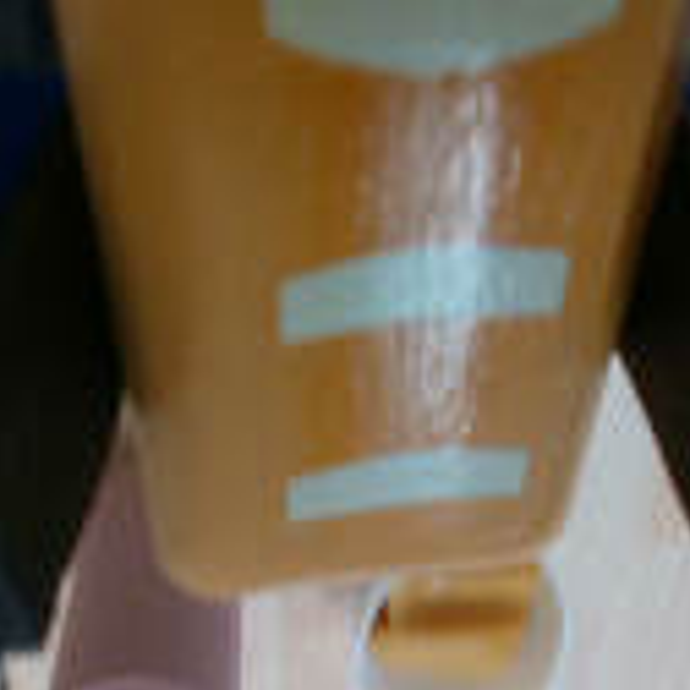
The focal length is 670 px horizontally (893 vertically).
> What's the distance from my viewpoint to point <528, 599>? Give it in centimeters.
34.6 cm
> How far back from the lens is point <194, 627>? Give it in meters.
0.280 m
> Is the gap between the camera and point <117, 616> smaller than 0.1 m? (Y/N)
N
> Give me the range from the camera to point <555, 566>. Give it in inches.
15.3 in
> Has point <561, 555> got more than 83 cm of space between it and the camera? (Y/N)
N
